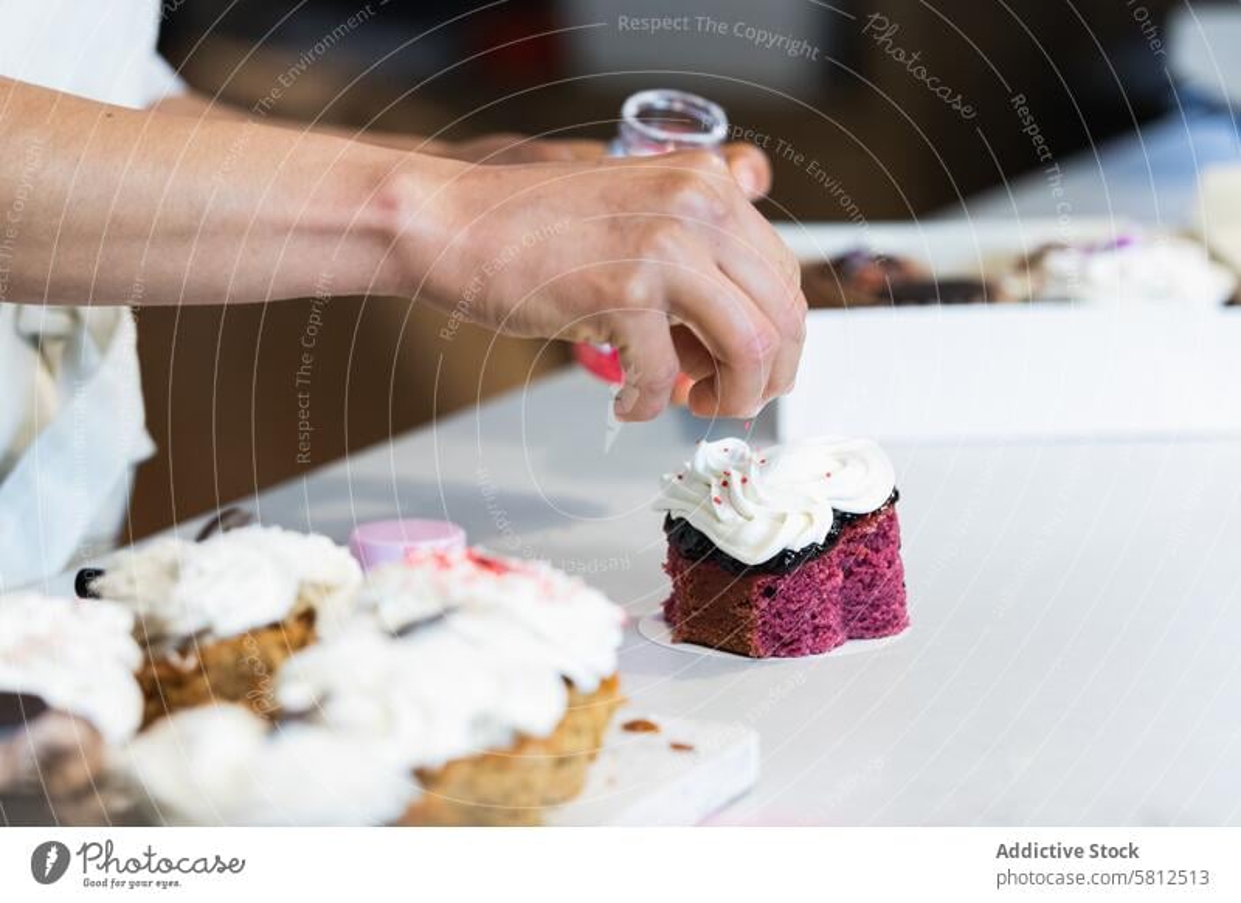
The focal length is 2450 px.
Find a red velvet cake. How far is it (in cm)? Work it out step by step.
Pixel: (784, 548)
Edge pixels: (669, 551), (898, 542)
Size in pixels = √((898 − 669)² + (551 − 542)²) = 229 px
True size ≈ 6.7 cm
Depth = focal length × true size / size in pixels = 2450 × 6.7 / 229 = 71.7 cm
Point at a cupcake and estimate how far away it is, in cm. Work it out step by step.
Pixel: (469, 683)
Edge pixels: (289, 661), (618, 698)
Size in pixels = √((618 − 289)² + (698 − 661)²) = 331 px
True size ≈ 7.9 cm
Depth = focal length × true size / size in pixels = 2450 × 7.9 / 331 = 58.5 cm
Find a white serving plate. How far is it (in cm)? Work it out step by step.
Pixel: (664, 773)
Edge pixels: (546, 818), (757, 748)
Size in pixels = √((757 − 546)² + (818 − 748)²) = 222 px
True size ≈ 5.6 cm
Depth = focal length × true size / size in pixels = 2450 × 5.6 / 222 = 61.8 cm
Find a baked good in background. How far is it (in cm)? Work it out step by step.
Pixel: (227, 612)
Edge pixels: (140, 640), (360, 568)
Size in pixels = √((360 − 140)² + (640 − 568)²) = 231 px
True size ≈ 5.8 cm
Depth = focal length × true size / size in pixels = 2450 × 5.8 / 231 = 61.5 cm
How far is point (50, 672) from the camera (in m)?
0.60
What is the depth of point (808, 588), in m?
0.71
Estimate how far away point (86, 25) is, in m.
0.88
